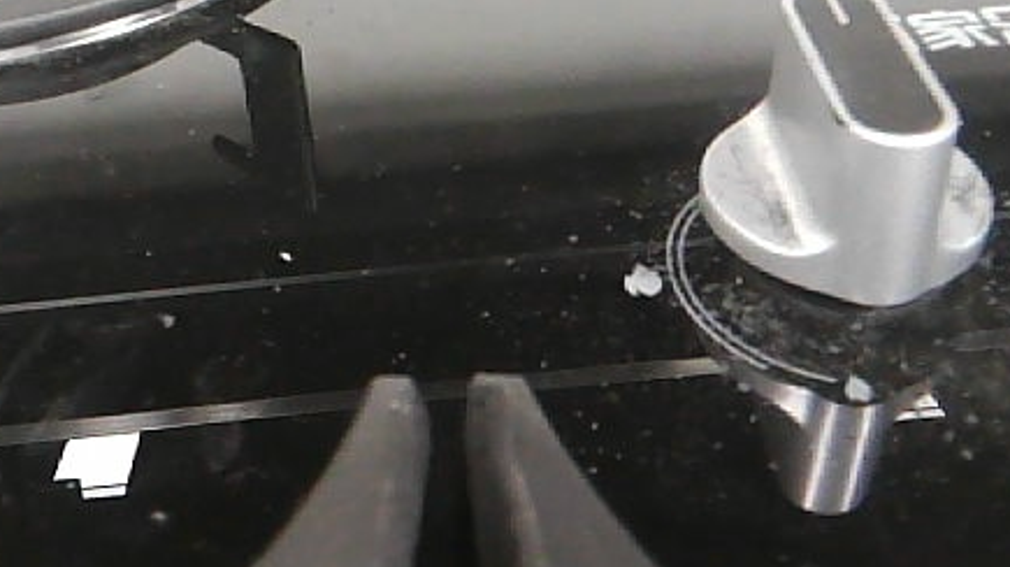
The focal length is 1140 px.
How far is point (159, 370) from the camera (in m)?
0.17
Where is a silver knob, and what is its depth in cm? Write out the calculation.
Position in the image: (837, 187)
Edge pixels: (801, 286), (918, 51)
Size in the image = √((918 - 801)² + (286 - 51)²) = 263 px
True size ≈ 3.7 cm
Distance = focal length · true size / size in the image = 1140 · 3.7 / 263 = 16.0 cm
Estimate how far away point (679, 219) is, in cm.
19.3
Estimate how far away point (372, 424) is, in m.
0.10
